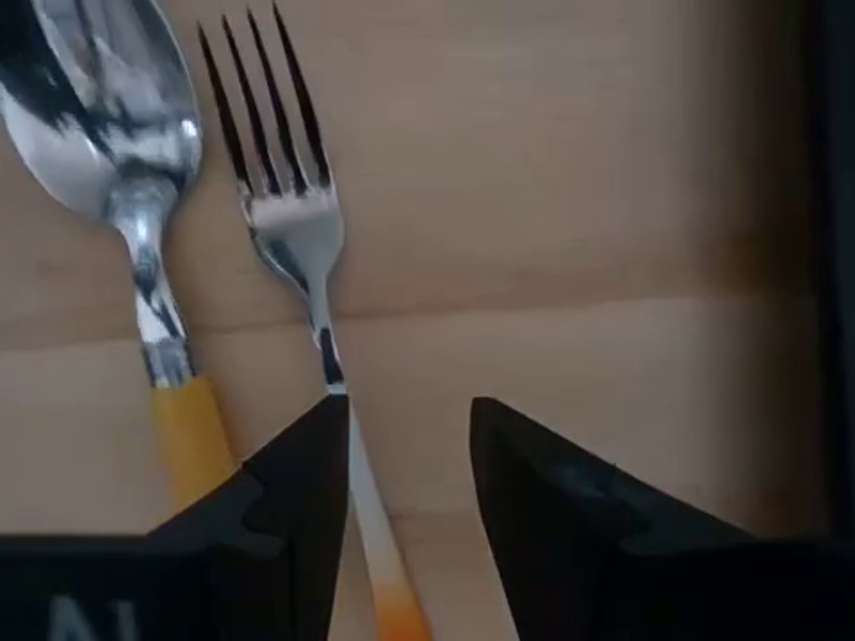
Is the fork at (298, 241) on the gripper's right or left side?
Left
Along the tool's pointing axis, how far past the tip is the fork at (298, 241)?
3cm
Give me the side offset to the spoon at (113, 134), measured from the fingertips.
Left: 6cm
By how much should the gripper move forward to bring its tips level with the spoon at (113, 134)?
3cm
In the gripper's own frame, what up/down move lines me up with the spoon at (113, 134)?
Up: 5cm
